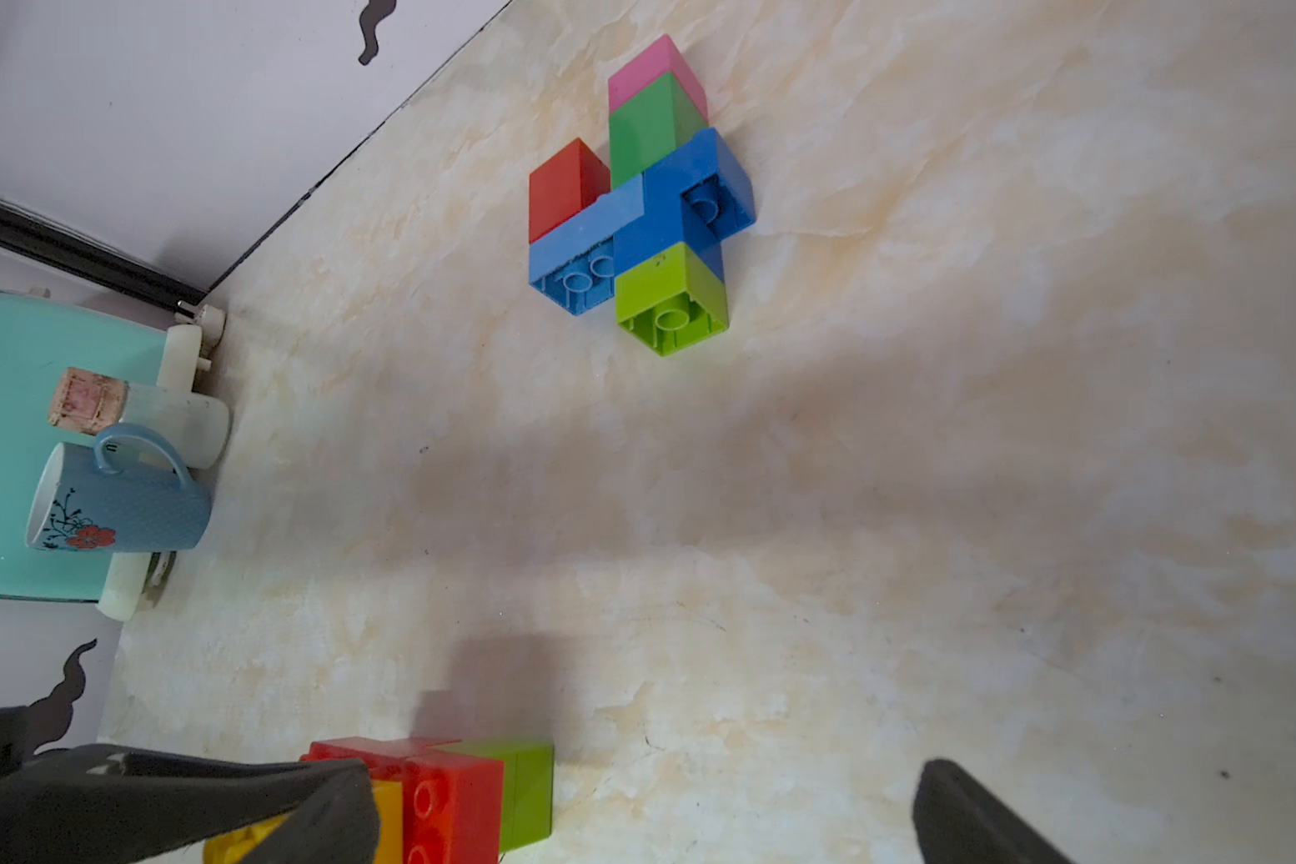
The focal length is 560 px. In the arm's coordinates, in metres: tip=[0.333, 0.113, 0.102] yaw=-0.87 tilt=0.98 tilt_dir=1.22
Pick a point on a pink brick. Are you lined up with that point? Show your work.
Pink brick: pixel (658, 60)
Going straight down, the gripper lands at: (831, 760)
Error right in the image ≈ -0.030 m
Error up in the image ≈ 0.244 m
Image right, in the arm's axes = (cos(yaw), sin(yaw)) = (cos(-0.87), sin(-0.87)) = (0.645, -0.764)
Image up, in the arm's axes = (-sin(yaw), cos(yaw)) = (0.764, 0.645)
Move = error right * image right + error up * image up = -0.030 * (0.645, -0.764) + 0.244 * (0.764, 0.645) = (0.167, 0.180) m
Target = tip + move = (0.333, 0.113) + (0.167, 0.180) = (0.500, 0.293) m
Distance to move = sqrt(0.167^2 + 0.180^2) = 0.246 m
Lined up (within 0.02 m)? 0.246 >= 0.02, so no
